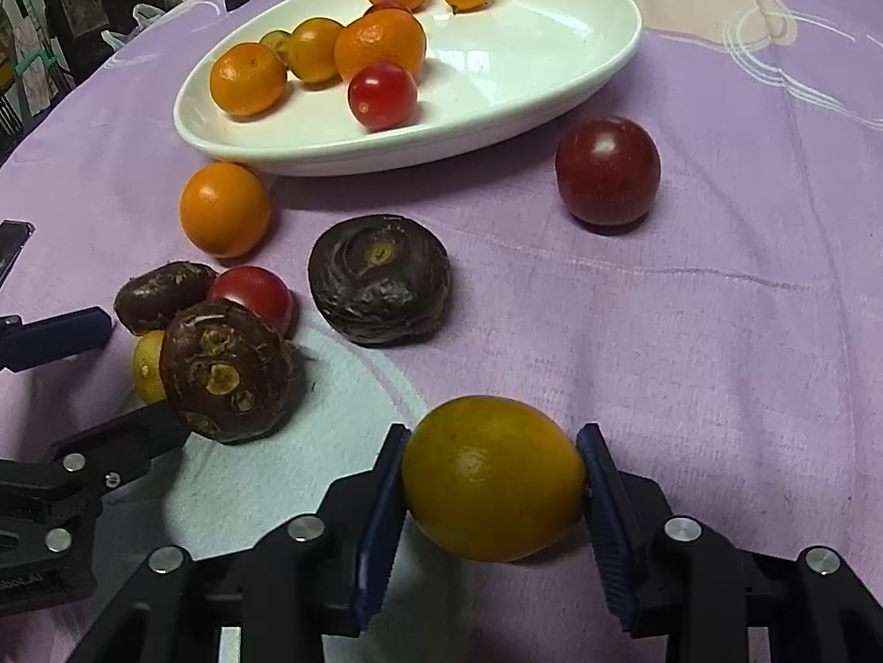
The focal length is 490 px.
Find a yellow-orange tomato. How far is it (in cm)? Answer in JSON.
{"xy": [493, 476], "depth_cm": 9.2}
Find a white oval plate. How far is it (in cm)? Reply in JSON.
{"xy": [557, 29], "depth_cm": 25.0}
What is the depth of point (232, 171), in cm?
15.9
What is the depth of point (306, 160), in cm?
15.5
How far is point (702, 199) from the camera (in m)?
0.175
